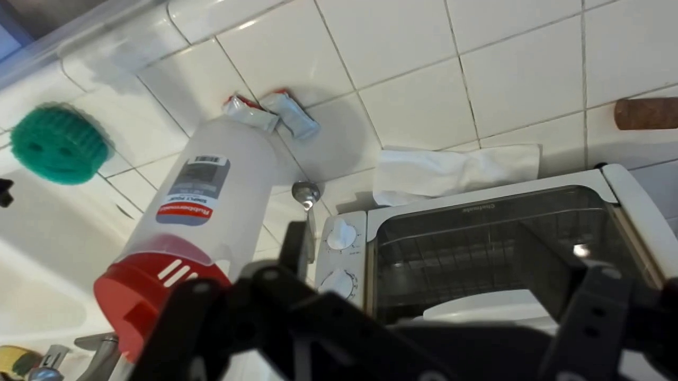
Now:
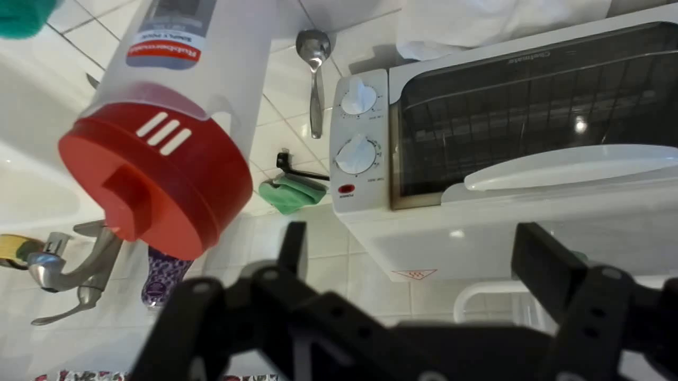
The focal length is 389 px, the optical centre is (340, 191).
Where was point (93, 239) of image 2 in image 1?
[91, 353]
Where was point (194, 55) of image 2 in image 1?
[207, 213]
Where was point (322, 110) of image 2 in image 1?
[314, 240]
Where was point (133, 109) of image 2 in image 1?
[156, 257]
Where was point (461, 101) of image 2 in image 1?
[427, 240]
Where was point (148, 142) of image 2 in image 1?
[164, 283]
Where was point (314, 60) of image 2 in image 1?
[307, 203]
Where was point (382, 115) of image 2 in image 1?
[360, 251]
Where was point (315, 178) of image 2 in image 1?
hidden
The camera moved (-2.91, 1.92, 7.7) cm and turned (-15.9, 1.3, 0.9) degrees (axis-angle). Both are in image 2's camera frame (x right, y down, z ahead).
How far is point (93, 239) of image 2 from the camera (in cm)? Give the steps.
Same point in image 1: (91, 353)
Lens distortion: small
Corrected for the turn = (91, 353) rotated by (15.9, -1.3, -0.9) degrees = (99, 242)
Disparity in x = 99 - 93 = 6 px, too small to triangulate
Depth by eye ≈ 114.8 cm
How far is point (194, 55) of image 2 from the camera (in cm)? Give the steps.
Same point in image 1: (207, 213)
Lens distortion: small
Corrected for the turn = (207, 213) rotated by (15.9, -1.3, -0.9) degrees = (193, 106)
Disparity in y = 106 - 55 = 51 px
Pixels from centre = 106 - 191 = -85 px
Depth = (focal length · move down - pixels from centre · move ahead) / disparity = (389 · 1.92 - (-85) · 7.7) / 51 = (746.88 - (-654.5)) / 51 = 1401.38 / 51 = 27.5 cm
